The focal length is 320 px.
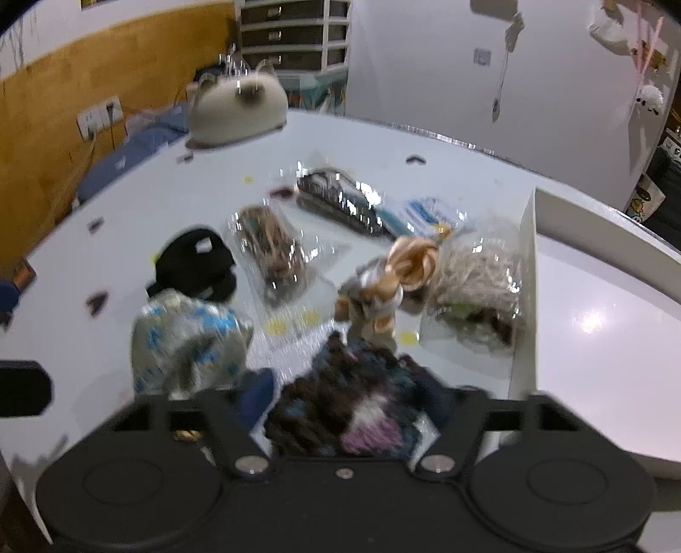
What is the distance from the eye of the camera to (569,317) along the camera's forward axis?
0.24 m

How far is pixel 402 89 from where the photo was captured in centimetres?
96.4

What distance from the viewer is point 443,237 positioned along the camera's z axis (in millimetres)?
301

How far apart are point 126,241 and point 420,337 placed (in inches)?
13.21

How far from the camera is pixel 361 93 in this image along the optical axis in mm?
1041

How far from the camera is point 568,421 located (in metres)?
0.06

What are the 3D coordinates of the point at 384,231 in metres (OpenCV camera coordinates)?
(0.037, -0.063, 0.305)

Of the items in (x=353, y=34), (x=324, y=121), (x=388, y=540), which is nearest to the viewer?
(x=388, y=540)

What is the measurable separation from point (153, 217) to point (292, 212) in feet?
0.59

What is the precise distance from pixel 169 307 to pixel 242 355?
0.167 feet

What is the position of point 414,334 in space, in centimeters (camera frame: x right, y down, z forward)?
(5.2, 3.0, 23.7)

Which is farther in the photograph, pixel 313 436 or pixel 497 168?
pixel 497 168

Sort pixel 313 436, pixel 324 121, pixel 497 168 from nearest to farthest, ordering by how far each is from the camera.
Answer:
pixel 313 436 < pixel 497 168 < pixel 324 121

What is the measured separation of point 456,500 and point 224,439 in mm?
51

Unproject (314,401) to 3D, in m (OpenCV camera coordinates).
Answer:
(-0.014, 0.044, 0.126)

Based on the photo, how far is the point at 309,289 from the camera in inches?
10.35

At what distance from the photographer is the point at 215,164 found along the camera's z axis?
0.41 m

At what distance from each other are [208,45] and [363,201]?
124.9cm

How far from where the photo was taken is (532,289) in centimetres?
21.3

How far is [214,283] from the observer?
0.780 feet

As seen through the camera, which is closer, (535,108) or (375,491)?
(375,491)

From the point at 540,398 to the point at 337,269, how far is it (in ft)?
0.72
